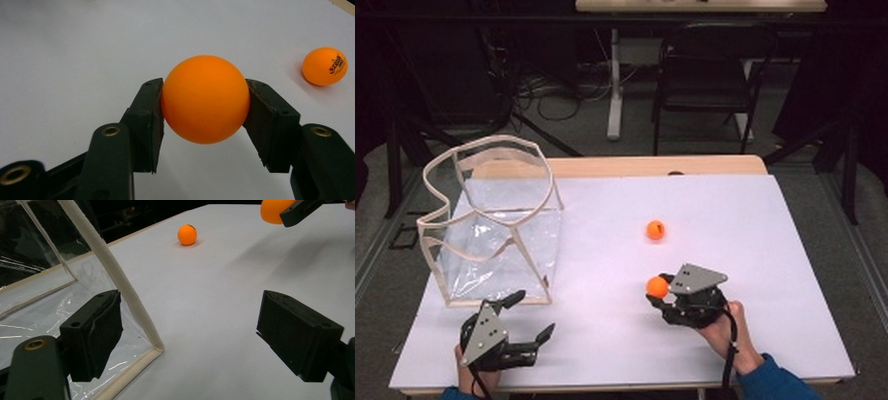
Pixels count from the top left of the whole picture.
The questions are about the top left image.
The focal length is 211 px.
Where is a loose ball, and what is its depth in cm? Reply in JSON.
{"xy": [325, 66], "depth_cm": 20.3}
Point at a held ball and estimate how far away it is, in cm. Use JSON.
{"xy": [204, 99], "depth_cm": 7.9}
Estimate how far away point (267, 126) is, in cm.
7.5
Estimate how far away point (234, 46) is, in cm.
24.2
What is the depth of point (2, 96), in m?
0.162
